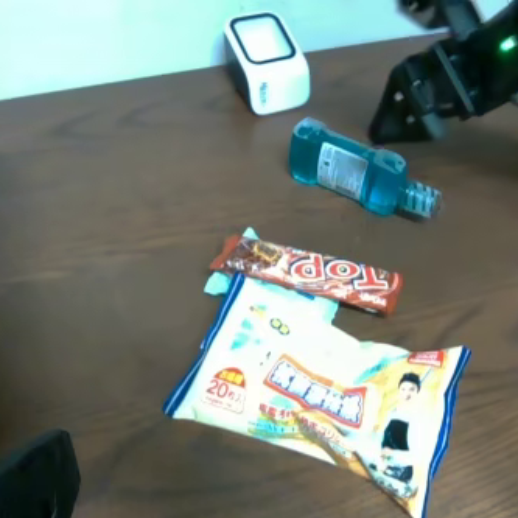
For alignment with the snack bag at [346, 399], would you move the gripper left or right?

Right.

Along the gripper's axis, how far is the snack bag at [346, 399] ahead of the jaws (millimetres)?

The snack bag at [346, 399] is 247 millimetres ahead.

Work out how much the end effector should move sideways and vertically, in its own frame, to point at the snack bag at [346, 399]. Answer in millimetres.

It's 26 millimetres to the right and 187 millimetres down.

